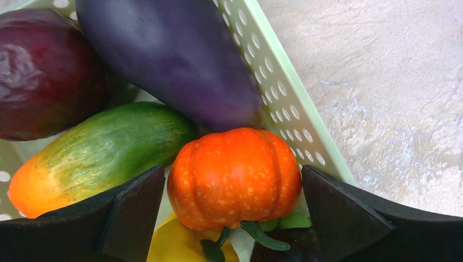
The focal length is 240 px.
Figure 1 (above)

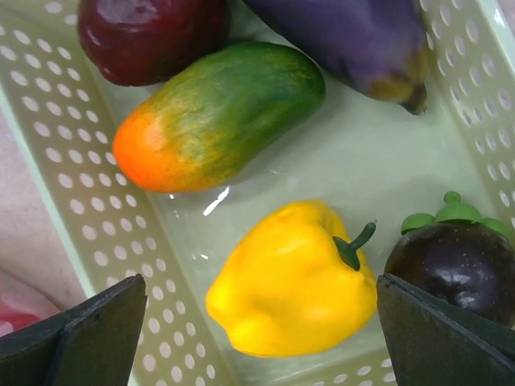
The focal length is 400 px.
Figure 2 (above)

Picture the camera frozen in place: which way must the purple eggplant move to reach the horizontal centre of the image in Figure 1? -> Right
